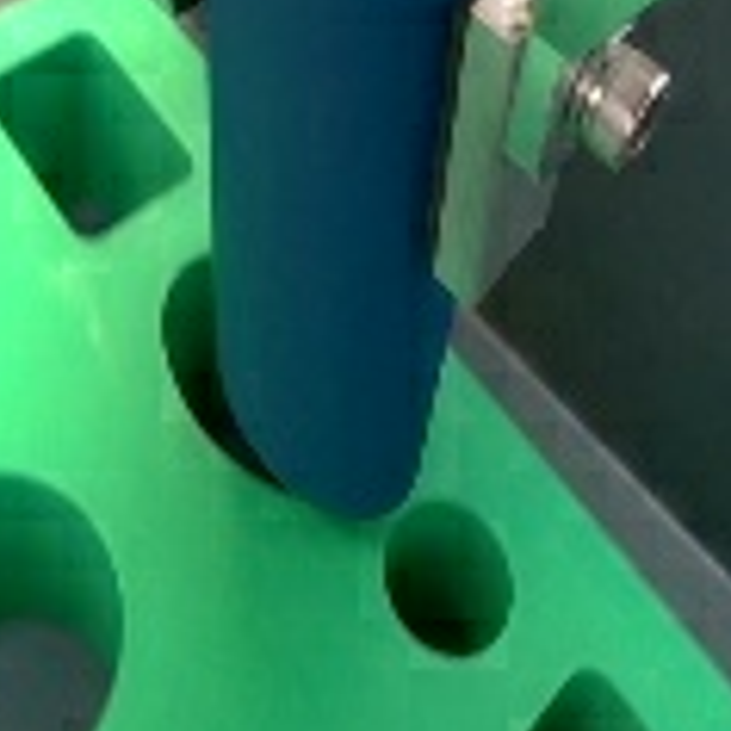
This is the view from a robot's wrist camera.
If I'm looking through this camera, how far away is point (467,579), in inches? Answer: 8.6 in
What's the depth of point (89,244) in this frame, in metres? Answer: 0.223 m
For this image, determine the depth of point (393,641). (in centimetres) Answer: 19.2 cm
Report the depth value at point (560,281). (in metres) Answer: 0.280 m
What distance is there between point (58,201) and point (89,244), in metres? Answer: 0.071 m
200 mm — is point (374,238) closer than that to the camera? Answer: Yes
